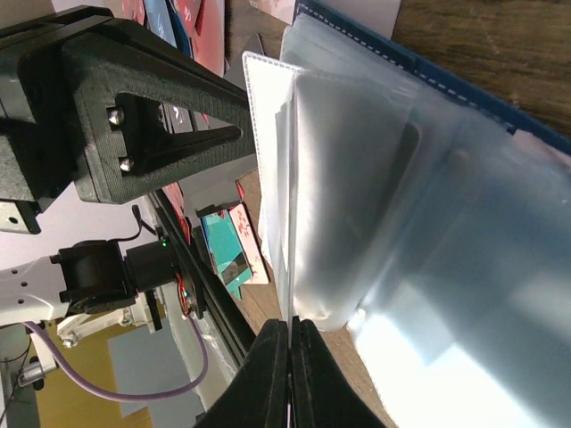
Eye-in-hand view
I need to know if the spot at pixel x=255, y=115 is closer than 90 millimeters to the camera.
nope
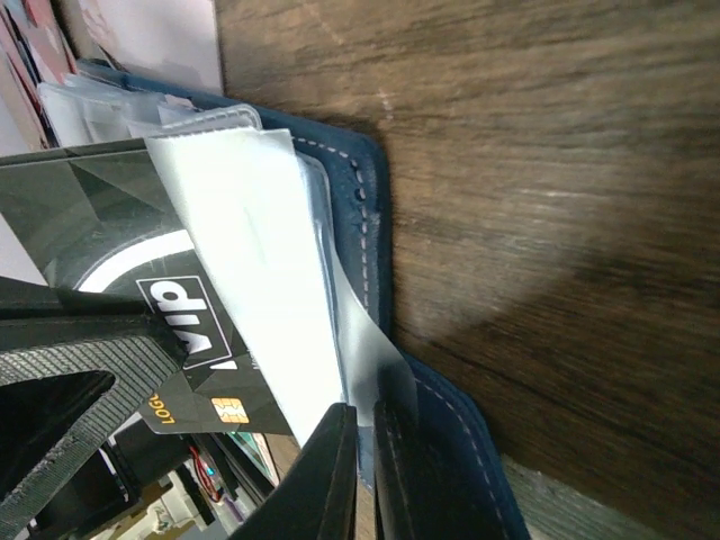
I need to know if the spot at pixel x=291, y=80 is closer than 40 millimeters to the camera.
nope
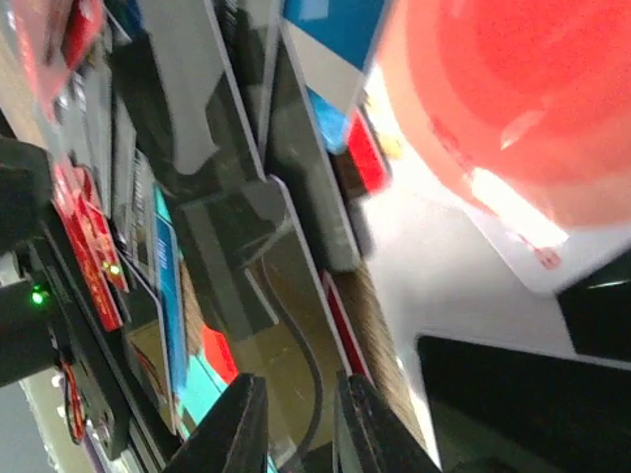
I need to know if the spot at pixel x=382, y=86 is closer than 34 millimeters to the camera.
nope
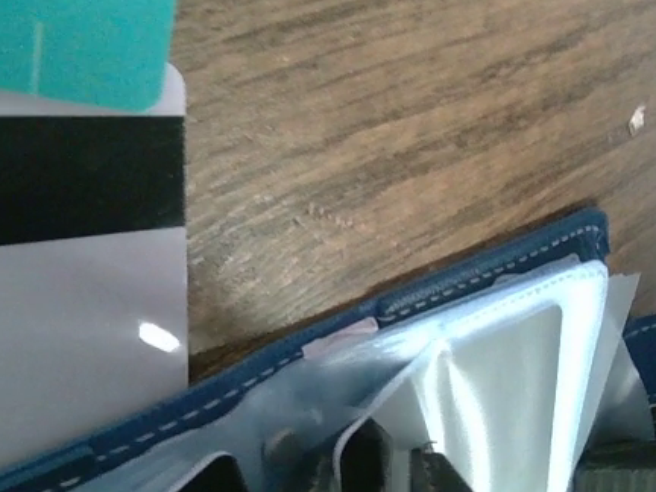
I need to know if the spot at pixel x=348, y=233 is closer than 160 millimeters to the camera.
yep
